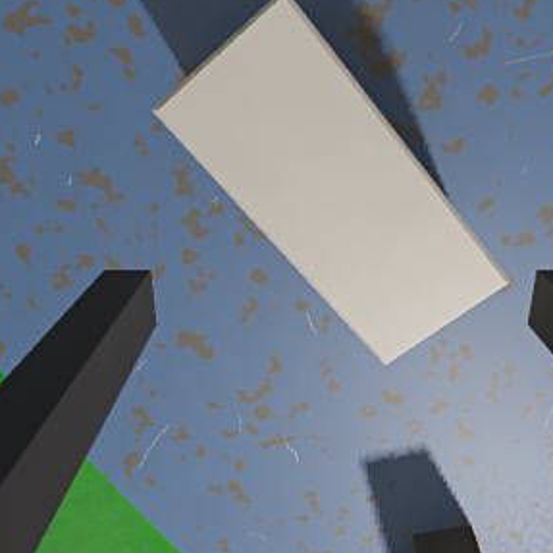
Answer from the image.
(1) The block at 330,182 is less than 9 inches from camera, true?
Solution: yep
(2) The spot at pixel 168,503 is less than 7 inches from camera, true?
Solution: nope
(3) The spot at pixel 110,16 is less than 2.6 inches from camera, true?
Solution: nope
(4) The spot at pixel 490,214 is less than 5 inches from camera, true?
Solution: nope
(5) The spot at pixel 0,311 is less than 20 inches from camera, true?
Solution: yep
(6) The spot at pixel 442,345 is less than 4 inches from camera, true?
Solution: nope
